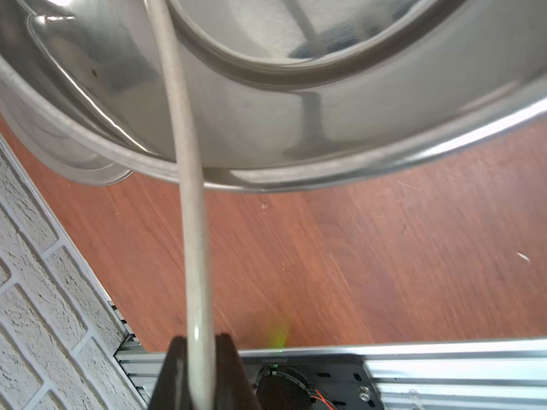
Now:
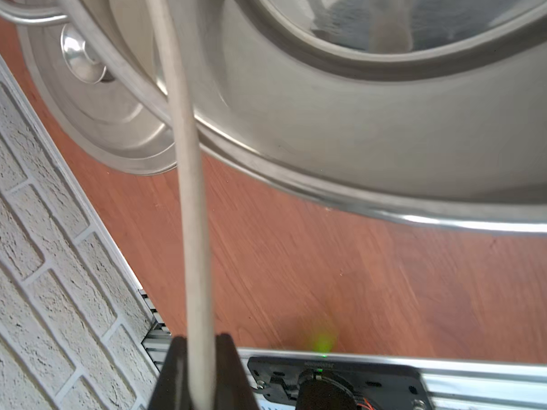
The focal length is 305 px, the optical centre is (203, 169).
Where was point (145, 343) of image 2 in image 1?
[117, 355]
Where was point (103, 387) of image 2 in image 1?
[72, 401]
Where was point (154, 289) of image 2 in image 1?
[122, 299]
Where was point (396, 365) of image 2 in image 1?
[342, 354]
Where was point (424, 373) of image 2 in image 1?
[367, 359]
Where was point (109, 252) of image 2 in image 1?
[79, 266]
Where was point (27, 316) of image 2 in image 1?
out of view
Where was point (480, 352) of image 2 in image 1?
[410, 334]
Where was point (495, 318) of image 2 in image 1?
[417, 299]
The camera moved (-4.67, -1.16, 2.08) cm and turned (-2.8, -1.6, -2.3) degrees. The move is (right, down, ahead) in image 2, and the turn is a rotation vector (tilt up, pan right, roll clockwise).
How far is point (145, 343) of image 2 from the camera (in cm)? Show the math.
In image 1: (117, 355)
Lens distortion: small, but non-square pixels can throw off triangulation
Estimated depth ≈ 53.5 cm
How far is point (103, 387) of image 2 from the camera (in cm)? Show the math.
In image 1: (72, 401)
Lens distortion: small, but non-square pixels can throw off triangulation
Estimated depth ≈ 46.4 cm
